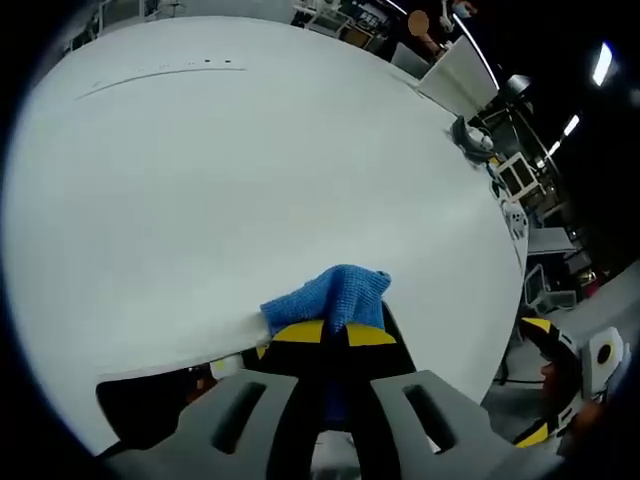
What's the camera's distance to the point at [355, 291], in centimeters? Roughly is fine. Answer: 12
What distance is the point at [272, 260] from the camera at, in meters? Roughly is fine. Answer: 0.14
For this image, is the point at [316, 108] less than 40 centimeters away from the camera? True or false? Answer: True
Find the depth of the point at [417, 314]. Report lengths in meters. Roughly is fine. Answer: 0.18
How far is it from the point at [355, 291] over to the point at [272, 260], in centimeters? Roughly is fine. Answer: 6
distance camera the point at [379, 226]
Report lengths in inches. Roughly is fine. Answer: 8
